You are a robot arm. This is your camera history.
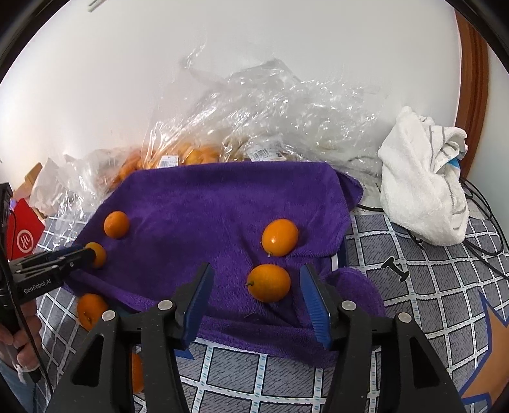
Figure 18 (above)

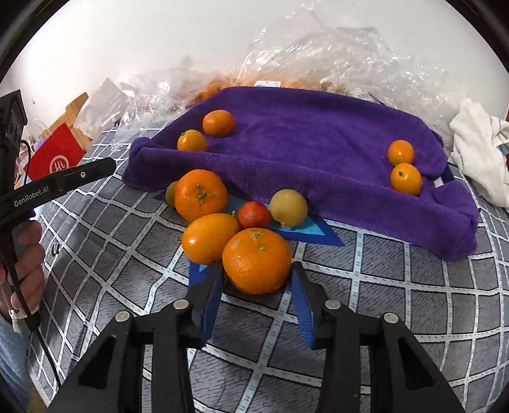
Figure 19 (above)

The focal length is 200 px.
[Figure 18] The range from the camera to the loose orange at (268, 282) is 5.4 inches.
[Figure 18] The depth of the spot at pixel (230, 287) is 6.5 inches.
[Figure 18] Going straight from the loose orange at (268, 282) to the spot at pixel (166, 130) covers 13.8 inches.
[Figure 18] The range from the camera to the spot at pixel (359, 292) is 4.4 inches.
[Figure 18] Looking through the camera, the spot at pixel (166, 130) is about 13.9 inches away.
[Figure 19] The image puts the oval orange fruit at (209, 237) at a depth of 4.8 inches.
